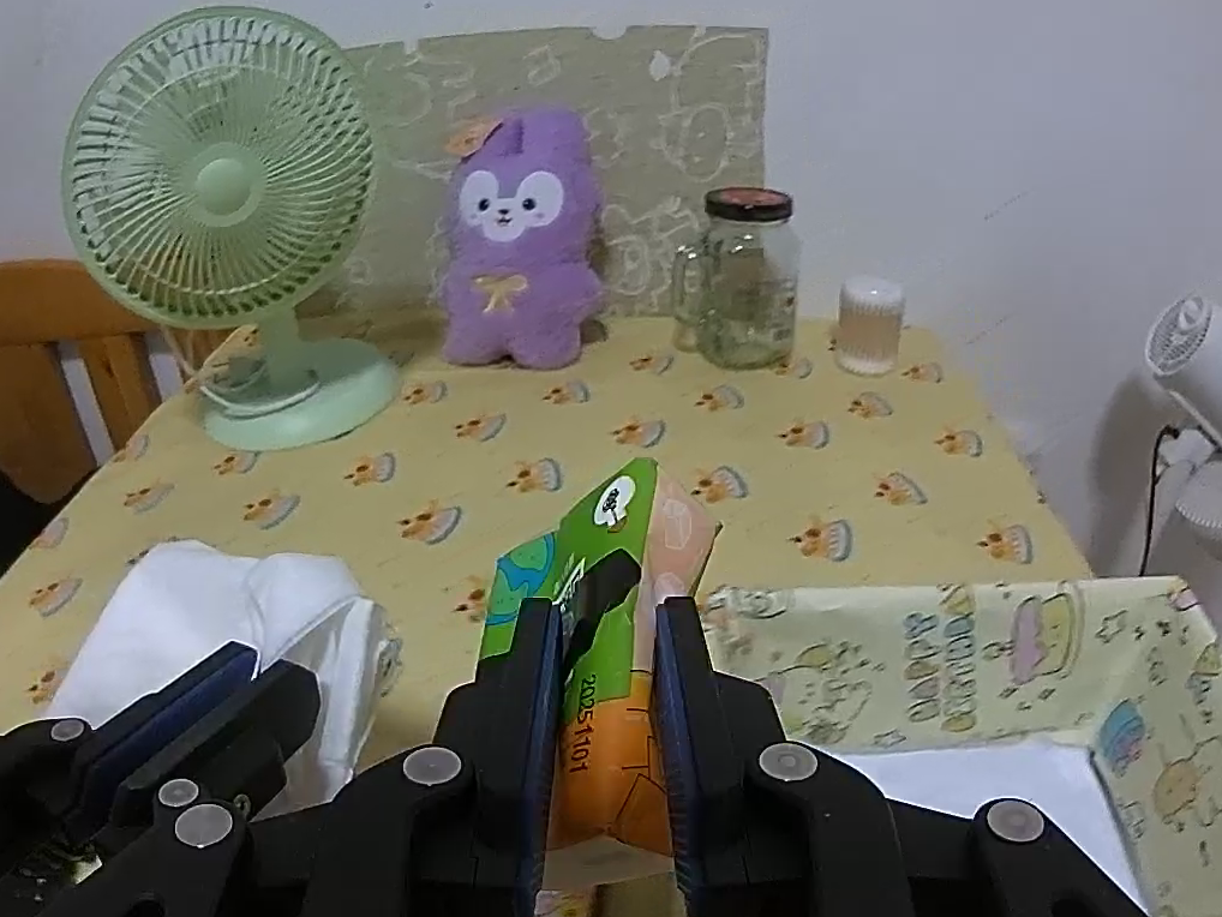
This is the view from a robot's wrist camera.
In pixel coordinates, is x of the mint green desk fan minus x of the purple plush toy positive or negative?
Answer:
Negative
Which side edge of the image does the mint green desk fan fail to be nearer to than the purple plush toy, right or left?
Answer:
Right
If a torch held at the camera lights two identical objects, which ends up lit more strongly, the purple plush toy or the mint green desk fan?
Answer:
The mint green desk fan
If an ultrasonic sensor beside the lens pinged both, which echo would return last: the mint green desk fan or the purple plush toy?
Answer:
The purple plush toy
